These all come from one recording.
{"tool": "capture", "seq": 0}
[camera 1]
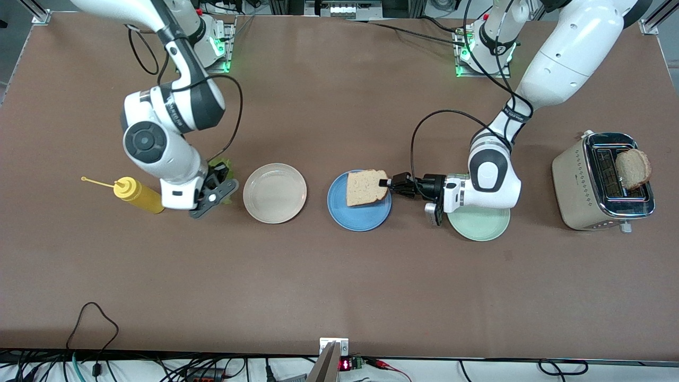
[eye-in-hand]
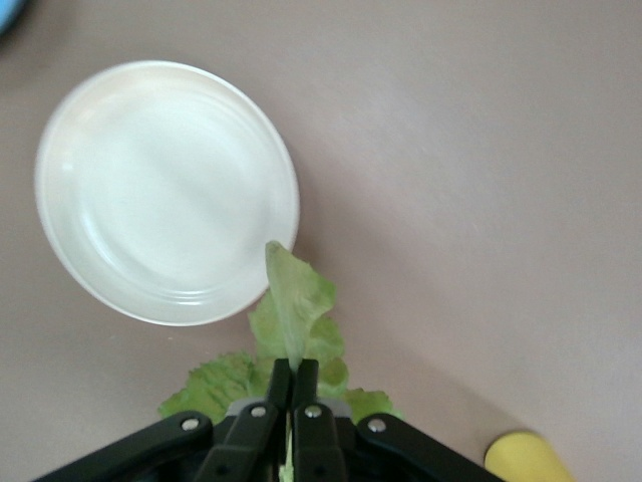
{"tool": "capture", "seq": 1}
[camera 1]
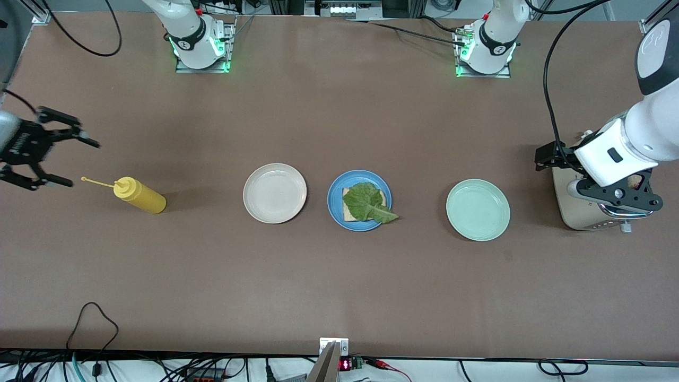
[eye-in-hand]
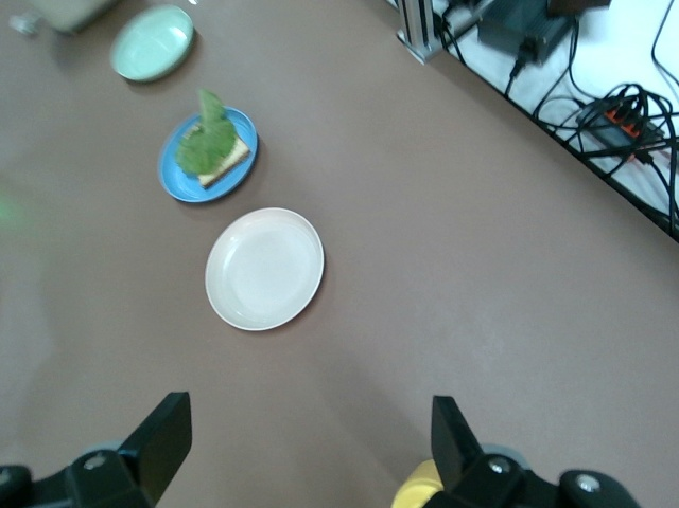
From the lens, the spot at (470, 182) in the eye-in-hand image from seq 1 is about 0.610 meters away.
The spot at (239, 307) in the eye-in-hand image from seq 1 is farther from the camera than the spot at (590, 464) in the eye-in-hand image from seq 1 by 0.182 meters.
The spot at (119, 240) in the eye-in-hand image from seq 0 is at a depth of 0.319 meters.
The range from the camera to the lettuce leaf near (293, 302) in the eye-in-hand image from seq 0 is 0.165 meters.
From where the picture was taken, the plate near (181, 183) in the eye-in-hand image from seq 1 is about 0.751 meters away.
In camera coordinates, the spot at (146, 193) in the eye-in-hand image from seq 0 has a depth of 0.310 meters.
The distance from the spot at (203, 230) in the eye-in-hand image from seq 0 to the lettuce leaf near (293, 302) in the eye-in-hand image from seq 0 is 0.175 meters.
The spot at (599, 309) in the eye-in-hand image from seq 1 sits 0.505 meters from the camera.
